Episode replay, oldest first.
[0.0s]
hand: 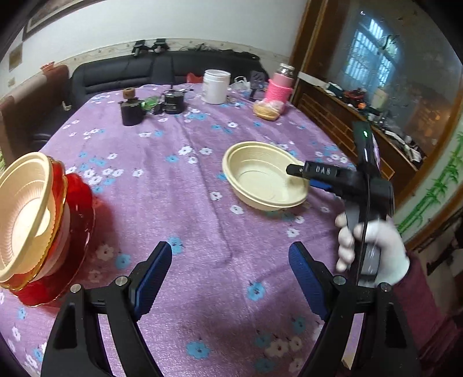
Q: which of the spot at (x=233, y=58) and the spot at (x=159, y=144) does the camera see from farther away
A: The spot at (x=233, y=58)
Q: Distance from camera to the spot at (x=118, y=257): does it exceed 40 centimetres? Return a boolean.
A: False
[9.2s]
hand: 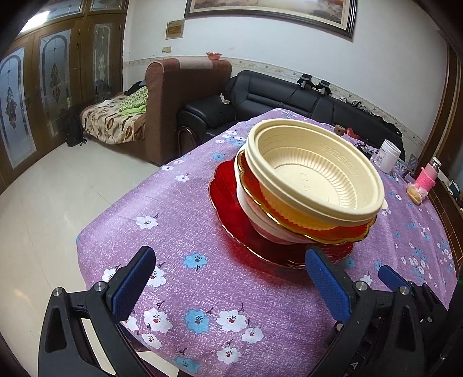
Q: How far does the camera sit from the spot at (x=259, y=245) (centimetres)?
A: 15.8 centimetres
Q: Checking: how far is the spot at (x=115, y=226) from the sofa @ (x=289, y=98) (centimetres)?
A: 157.9 centimetres
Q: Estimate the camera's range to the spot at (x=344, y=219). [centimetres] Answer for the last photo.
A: 10.0 centimetres
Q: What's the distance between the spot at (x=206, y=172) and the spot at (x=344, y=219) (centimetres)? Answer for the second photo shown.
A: 22.0 centimetres
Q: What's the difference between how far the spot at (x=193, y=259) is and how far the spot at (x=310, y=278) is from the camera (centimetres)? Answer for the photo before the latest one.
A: 11.7 centimetres
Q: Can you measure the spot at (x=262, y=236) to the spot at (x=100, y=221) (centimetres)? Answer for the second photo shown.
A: 19.9 centimetres
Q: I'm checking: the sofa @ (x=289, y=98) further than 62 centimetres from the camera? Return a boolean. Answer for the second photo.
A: True
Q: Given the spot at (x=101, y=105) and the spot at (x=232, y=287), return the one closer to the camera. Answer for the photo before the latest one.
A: The spot at (x=232, y=287)
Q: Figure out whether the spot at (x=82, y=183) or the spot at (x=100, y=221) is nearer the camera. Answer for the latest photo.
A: The spot at (x=100, y=221)
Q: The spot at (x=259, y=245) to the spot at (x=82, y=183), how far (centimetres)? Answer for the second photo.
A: 176.2 centimetres
